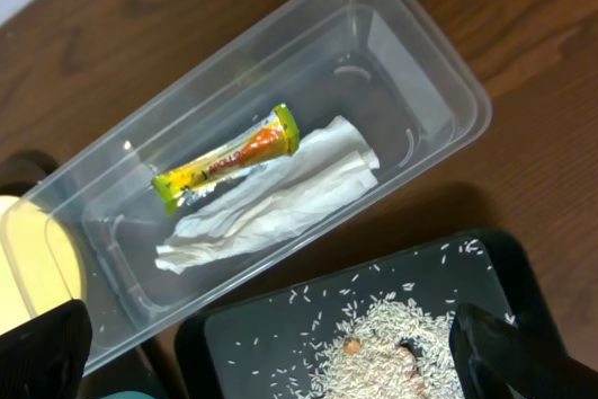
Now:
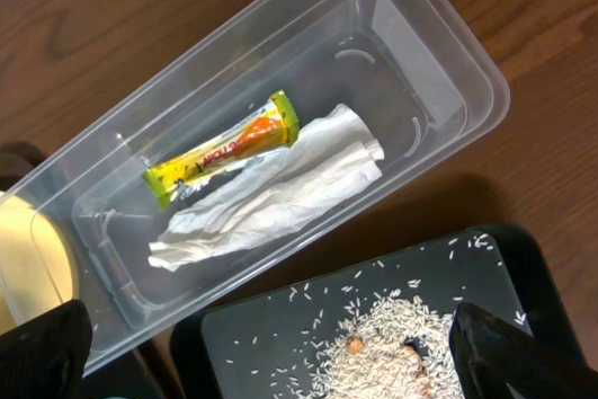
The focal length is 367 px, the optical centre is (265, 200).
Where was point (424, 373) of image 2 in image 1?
[418, 373]
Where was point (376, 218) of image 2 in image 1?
[372, 224]
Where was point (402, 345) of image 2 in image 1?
[397, 346]
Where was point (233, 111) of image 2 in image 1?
[238, 122]
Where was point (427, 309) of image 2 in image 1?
[421, 311]
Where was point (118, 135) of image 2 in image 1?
[128, 145]
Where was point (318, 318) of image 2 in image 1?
[316, 320]
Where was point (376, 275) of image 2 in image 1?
[372, 278]
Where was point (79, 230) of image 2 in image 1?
[88, 234]
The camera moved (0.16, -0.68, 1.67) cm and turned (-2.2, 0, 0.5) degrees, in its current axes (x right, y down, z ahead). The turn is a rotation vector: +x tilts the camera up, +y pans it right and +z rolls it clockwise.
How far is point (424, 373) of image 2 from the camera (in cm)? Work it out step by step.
In image 1: (418, 373)
Lens distortion: small
Without the rotation = (418, 373) rotated by (2.2, 0, -0.5) degrees = (417, 355)
Disparity in y = 355 - 373 = -18 px
Pixels from centre = 355 - 200 = 155 px
Depth = (focal length × move down - pixels from centre × move ahead) / disparity = (367 × (-0.68) - 155 × 1.67) / (-18) = (-249.56 - 258.85) / (-18) = -508.41 / (-18) = 28.2 cm
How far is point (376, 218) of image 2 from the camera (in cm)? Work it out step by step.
In image 1: (372, 224)
Lens distortion: small
Without the rotation = (372, 224) rotated by (2.2, 0, -0.5) degrees = (372, 209)
Disparity in y = 209 - 218 = -9 px, too small to triangulate
Estimated depth ≈ 29.5 cm
